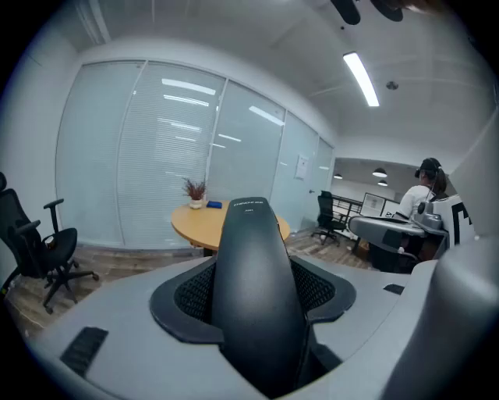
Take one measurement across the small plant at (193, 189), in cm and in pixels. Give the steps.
Actual size ≈ 17.8 cm
Opposite edges: (184, 188), (205, 191)
Size in pixels = √((205 - 184)² + (191 - 188)²) = 21 px
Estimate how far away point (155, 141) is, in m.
0.977
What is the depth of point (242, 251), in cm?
8.8
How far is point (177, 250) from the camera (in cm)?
135.3
